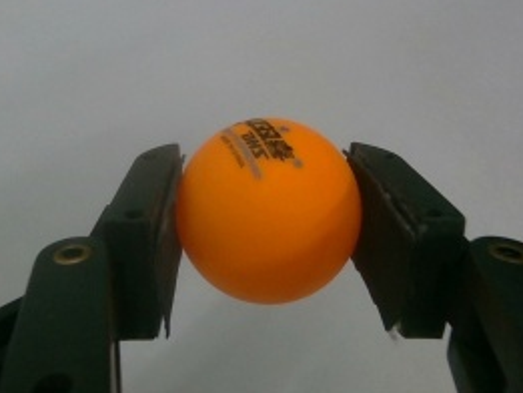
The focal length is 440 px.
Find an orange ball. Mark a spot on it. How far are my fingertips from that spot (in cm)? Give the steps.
Where the fingertips would meet: pixel (259, 181), depth ≈ 11.4 cm
Orange ball: pixel (267, 205), depth ≈ 6.8 cm
Ahead = object depth - fingertip depth = 6.8 - 11.4 = -4.6 cm
Right of the fingertips ≈ -0.3 cm
Down from the fingertips ≈ 0.1 cm
Total distance = √(ahead² + right² + down²) = √((-4.6)² + (-0.3)² + 0.1²) = 4.6 cm
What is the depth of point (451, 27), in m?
0.348
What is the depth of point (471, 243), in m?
0.067
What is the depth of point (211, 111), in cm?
24.5
